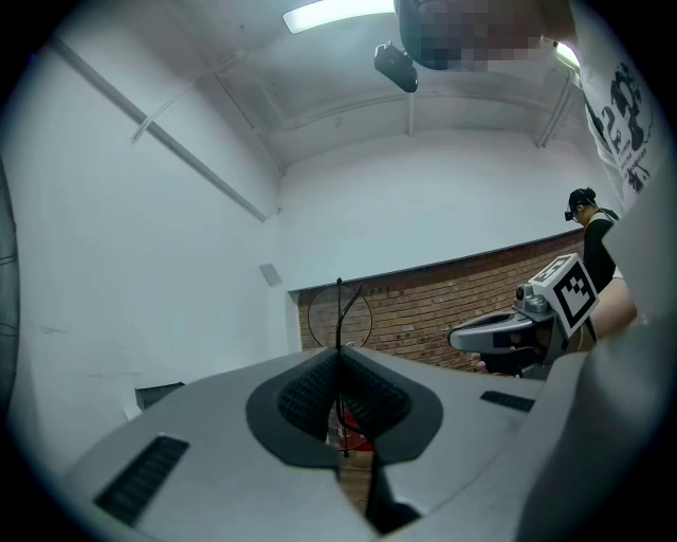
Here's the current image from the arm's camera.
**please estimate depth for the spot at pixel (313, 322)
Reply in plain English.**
In this image, the depth of the spot at pixel (313, 322) is roughly 1.60 m.

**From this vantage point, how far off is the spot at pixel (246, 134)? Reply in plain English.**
Judging by eye, the spot at pixel (246, 134) is 1.37 m from the camera.

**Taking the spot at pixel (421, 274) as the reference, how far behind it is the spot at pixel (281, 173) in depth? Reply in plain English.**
The depth of the spot at pixel (281, 173) minus the depth of the spot at pixel (421, 274) comes out to 0.66 m.

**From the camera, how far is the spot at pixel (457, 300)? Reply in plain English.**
Along the camera's viewing axis, the spot at pixel (457, 300) is 1.27 m out.

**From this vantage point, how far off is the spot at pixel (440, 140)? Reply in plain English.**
Measured from the camera, the spot at pixel (440, 140) is 1.57 m away.

